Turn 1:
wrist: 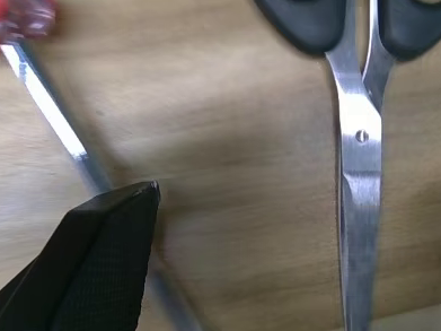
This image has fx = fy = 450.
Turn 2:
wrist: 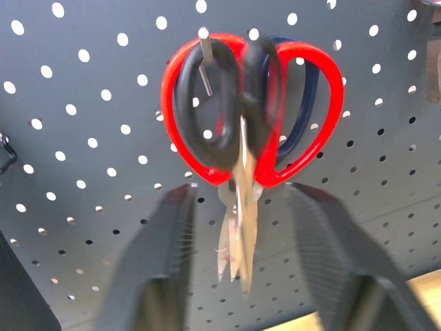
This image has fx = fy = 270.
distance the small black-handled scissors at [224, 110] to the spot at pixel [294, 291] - 225 millimeters
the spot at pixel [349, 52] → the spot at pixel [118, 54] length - 129 millimeters
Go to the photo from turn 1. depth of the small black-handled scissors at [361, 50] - 107 millimeters
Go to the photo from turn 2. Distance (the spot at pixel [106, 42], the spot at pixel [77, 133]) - 55 millimeters
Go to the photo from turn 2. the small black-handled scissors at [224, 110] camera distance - 100 millimeters
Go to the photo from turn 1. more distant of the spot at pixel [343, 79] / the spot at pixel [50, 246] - the spot at pixel [343, 79]
